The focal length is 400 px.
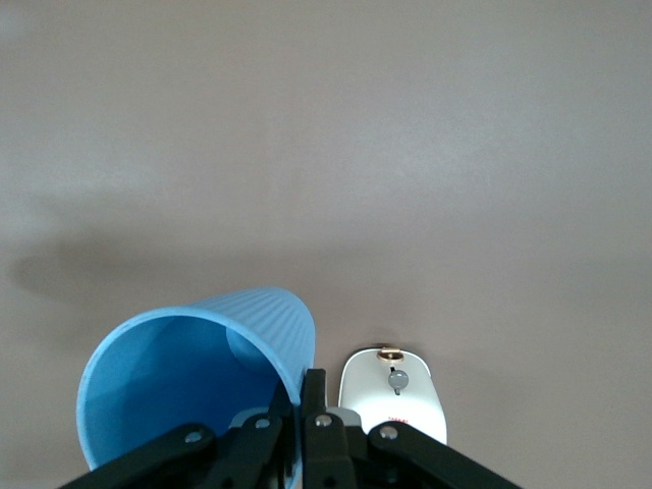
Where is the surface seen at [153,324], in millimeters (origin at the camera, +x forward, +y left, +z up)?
(170, 76, -34)

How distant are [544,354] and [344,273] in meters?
0.33

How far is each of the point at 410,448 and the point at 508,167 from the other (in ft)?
1.83

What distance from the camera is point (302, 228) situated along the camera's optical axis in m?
0.61

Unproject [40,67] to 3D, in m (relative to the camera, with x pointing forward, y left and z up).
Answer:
(0.610, 0.450, 0.279)

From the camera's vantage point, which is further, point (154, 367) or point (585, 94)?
point (585, 94)

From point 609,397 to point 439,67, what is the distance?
0.57 meters

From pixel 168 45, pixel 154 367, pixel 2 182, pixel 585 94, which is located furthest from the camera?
pixel 2 182

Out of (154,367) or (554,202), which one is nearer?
(154,367)

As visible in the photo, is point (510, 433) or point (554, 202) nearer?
point (554, 202)

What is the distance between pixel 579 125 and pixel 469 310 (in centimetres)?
31.0

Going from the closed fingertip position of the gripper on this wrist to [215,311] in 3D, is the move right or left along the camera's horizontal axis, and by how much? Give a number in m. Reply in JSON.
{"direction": "left", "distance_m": 0.029}

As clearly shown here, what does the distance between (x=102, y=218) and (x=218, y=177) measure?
0.21 metres

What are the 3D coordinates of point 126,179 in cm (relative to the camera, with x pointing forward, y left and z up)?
(62.2, 32.0, 10.5)

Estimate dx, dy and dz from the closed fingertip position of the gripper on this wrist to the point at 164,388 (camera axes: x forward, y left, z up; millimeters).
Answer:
(17, 65, -6)

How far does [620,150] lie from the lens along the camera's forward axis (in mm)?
559

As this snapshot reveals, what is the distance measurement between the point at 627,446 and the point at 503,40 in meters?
0.65

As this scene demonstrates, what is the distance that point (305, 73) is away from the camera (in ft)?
1.90

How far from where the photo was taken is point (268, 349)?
0.13 m

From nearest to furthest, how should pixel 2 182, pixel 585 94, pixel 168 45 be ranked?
pixel 585 94 → pixel 168 45 → pixel 2 182

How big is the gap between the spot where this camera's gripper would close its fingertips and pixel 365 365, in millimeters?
425

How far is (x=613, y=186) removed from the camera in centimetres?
56.6

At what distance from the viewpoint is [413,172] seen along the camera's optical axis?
0.59 m

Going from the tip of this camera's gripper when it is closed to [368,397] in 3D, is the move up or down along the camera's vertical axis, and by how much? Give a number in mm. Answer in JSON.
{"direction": "down", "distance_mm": 129}

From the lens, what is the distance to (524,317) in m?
0.60

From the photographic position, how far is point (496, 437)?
2.062ft

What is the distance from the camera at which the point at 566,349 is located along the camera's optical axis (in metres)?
0.60
